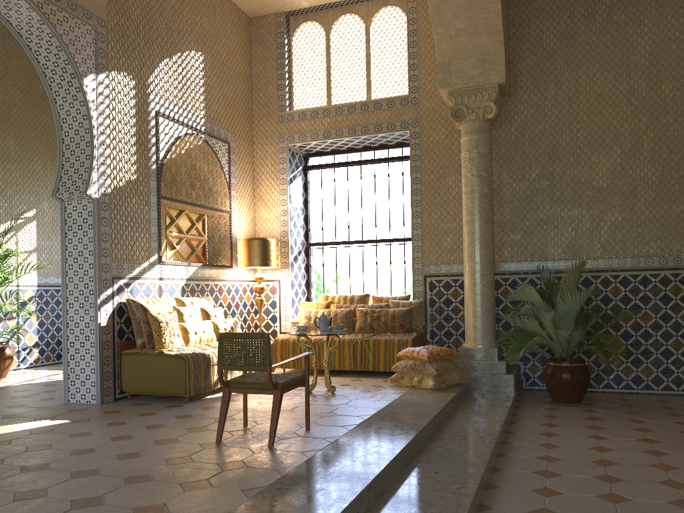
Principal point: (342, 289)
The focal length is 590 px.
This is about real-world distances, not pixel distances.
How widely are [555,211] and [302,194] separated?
5.76 meters

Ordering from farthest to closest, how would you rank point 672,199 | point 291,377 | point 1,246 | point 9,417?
point 1,246, point 672,199, point 9,417, point 291,377

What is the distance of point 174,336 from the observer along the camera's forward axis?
9.37 m

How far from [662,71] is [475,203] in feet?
13.4

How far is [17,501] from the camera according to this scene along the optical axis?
15.5 feet

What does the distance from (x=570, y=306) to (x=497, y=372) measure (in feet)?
5.80

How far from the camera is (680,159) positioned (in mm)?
10638

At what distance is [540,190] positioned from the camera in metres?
11.5

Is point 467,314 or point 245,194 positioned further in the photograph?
point 245,194

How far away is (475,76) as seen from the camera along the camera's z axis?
35.4ft

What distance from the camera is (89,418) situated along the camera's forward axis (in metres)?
7.93

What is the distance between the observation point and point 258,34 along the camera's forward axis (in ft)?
44.5

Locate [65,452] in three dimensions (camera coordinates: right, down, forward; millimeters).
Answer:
(-2900, 1708, 6196)

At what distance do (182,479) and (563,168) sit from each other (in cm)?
923

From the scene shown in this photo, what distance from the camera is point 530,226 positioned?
37.8ft

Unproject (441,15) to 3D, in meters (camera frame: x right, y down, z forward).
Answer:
(1.76, -4.83, 10.43)

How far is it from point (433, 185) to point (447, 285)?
6.84 ft

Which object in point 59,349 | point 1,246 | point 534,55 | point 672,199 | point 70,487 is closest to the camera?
point 70,487

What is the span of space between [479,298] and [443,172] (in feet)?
9.37

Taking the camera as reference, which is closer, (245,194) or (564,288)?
(564,288)

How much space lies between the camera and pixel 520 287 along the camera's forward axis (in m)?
11.6

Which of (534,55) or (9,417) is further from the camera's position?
(534,55)

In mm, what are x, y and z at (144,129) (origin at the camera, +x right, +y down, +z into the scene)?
(-3342, -2703, 10015)
